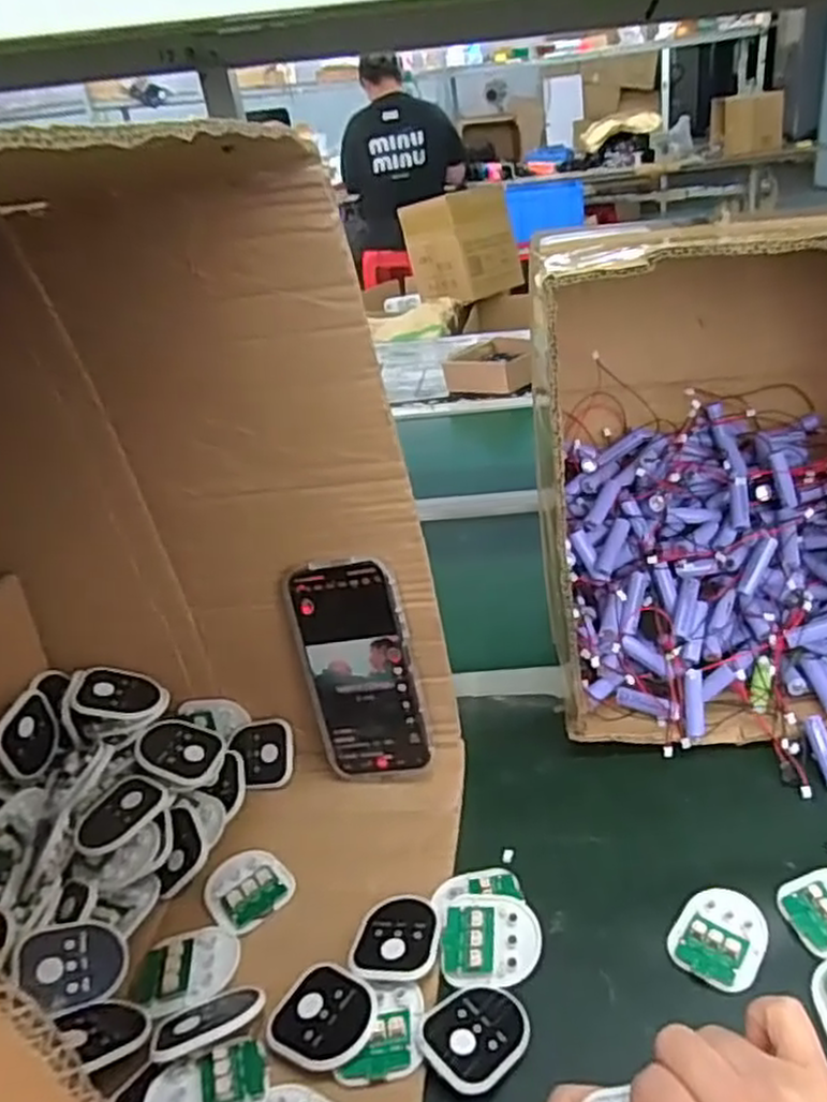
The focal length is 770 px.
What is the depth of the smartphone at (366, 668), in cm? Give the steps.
Edge pixels: (334, 562), (382, 775)
True size across the view: about 15.9 cm
Size in the image = sqrt((382 - 334)^2 + (775 - 562)^2) = 218 px
Distance = focal length * true size / size in the image = 770 * 15.9 / 218 = 56.2 cm
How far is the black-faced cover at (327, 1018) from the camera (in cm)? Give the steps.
Edge pixels: (354, 976), (295, 1066)
True size across the view: about 6.0 cm
Size in the image = sqrt((354 - 295)^2 + (1066 - 976)^2) = 108 px
Distance = focal length * true size / size in the image = 770 * 6.0 / 108 = 42.8 cm
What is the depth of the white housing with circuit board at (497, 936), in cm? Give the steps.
Edge pixels: (439, 941), (543, 941)
True size across the view: about 6.2 cm
Size in the image = 543 - 439 = 104 px
Distance = focal length * true size / size in the image = 770 * 6.2 / 104 = 45.9 cm
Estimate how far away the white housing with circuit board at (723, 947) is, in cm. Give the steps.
Edge pixels: (680, 913), (763, 961)
True size across the view: about 5.7 cm
Size in the image = sqrt((763 - 680)^2 + (961 - 913)^2) = 96 px
Distance = focal length * true size / size in the image = 770 * 5.7 / 96 = 45.7 cm
